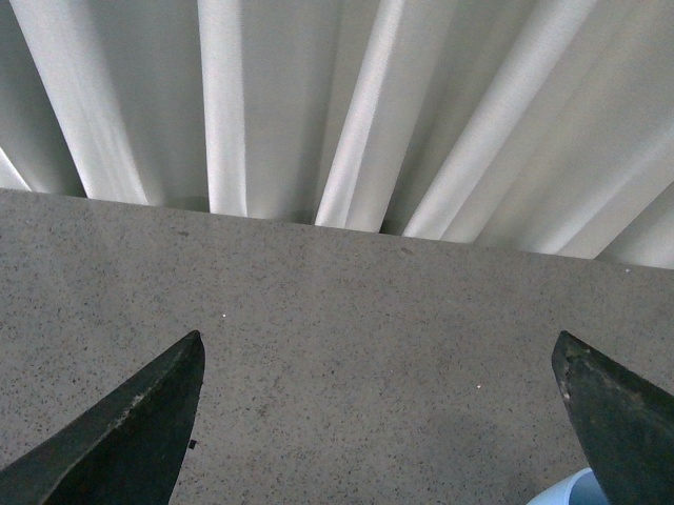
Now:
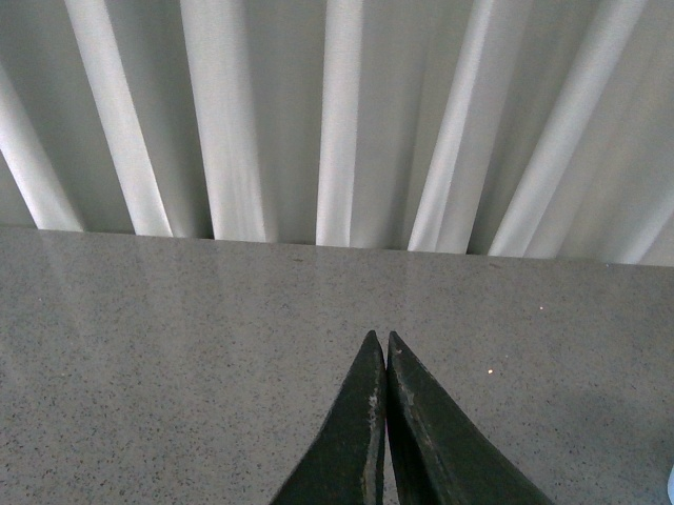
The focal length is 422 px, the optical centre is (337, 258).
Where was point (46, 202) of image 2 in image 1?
out of view
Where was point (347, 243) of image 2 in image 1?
[244, 213]
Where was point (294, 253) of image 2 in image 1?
[180, 222]
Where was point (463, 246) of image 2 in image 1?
[376, 225]
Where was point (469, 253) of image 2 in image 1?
[382, 231]
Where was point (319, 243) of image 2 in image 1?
[213, 210]
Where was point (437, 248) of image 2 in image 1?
[347, 224]
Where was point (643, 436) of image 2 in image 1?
[505, 468]
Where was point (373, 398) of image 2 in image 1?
on the gripper
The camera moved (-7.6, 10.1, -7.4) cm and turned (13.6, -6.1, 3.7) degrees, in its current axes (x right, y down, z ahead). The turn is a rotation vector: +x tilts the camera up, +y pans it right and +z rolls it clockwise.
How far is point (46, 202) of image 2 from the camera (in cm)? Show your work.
In image 1: out of view, so can't triangulate
Estimated depth ≈ 61.3 cm
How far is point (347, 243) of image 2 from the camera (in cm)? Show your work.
In image 1: (244, 213)
Lens distortion: small
Without the rotation = (244, 213) rotated by (-13.6, 6.1, -3.7) degrees = (291, 318)
Shift in y = 318 - 243 = 75 px
Pixels from centre = 318 - 258 = 60 px
Depth = (focal length * move down - pixels from centre * move ahead) / shift = (422 * 10.1 - 60 * (-7.4)) / 75 = (4262.2 - (-444)) / 75 = 4706.2 / 75 = 62.7 cm
